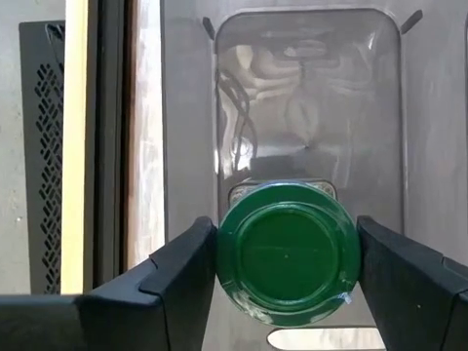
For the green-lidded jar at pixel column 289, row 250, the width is 4.3 cm.
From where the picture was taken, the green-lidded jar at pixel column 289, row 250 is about 9.3 cm away.
